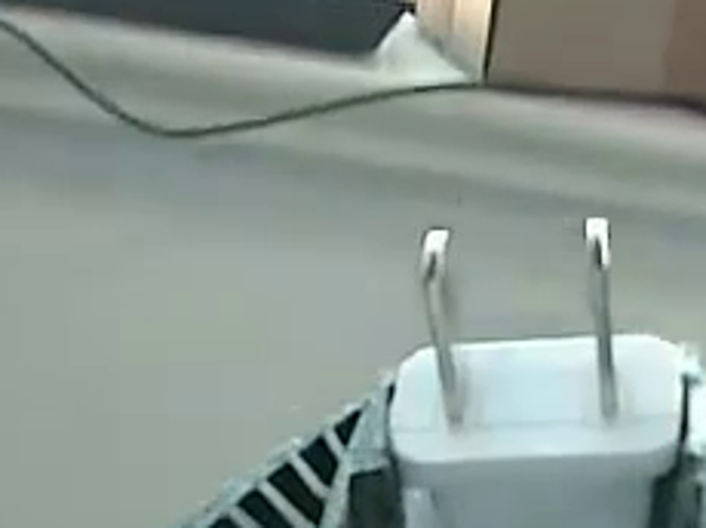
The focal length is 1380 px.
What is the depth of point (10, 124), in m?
0.46
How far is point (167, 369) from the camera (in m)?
0.49
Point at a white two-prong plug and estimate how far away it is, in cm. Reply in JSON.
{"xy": [544, 440], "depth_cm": 12.6}
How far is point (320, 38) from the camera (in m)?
0.46
